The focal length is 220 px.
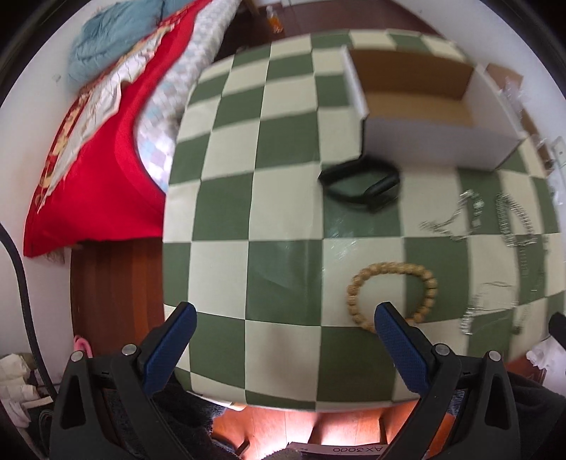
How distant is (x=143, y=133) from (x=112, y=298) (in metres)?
1.015

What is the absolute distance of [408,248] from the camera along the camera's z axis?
0.565ft

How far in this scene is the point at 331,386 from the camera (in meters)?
0.165

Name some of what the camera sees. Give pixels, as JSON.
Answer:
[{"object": "bead bracelet", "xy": [391, 295]}]

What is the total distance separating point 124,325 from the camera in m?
0.809

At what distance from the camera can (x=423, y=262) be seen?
0.545ft

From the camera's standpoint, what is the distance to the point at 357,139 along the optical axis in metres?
0.206

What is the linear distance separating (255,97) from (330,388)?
1.190 feet

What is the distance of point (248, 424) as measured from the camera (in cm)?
56.2

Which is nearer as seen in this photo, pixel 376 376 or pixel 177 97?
pixel 376 376

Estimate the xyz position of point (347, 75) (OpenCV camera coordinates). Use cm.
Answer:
(5.9, -15.3, 15.3)

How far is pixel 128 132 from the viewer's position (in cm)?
27.6

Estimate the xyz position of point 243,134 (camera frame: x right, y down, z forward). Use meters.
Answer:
(-0.051, -0.132, 0.248)

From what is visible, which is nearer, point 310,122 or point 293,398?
point 293,398

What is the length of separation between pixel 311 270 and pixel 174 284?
163mm

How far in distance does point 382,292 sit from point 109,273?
50.77 inches

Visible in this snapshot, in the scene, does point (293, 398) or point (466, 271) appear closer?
point (466, 271)

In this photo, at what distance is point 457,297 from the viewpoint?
0.149 metres
